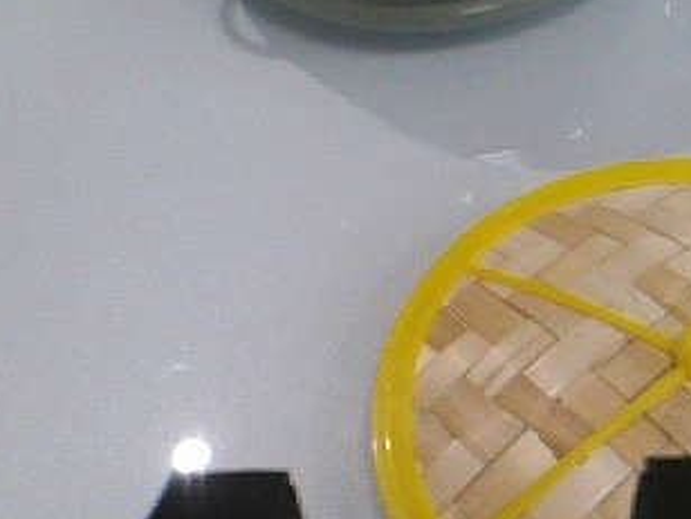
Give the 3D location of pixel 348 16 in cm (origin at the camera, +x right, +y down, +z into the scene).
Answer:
(0.2, -11.0, 50.3)

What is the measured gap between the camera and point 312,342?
0.434 metres

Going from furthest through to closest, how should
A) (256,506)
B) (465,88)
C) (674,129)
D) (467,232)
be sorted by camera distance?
(465,88)
(674,129)
(467,232)
(256,506)

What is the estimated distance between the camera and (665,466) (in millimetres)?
103

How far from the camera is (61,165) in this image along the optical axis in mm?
513

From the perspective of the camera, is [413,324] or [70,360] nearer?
[413,324]

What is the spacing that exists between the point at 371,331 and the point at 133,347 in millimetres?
94

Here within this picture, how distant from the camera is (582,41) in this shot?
516 mm

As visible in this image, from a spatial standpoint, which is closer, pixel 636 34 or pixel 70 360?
pixel 70 360

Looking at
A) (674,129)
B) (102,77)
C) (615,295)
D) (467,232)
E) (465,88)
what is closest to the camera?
(615,295)

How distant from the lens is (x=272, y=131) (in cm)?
50.7

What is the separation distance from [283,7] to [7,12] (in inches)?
5.68

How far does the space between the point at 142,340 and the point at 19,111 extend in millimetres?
157

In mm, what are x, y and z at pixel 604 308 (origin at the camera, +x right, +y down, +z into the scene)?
(90, 17, 379)

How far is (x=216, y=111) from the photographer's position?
1.709 ft

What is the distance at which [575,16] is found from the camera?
1.730 feet

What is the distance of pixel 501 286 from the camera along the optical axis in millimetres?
403

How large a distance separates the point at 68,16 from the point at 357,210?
0.679 feet

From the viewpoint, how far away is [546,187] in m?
0.438

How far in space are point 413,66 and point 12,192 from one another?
19.0 centimetres

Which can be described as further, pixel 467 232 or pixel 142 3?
pixel 142 3

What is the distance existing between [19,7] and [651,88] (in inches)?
12.82

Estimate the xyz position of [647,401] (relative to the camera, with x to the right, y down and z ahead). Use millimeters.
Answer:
(97, 46, 351)
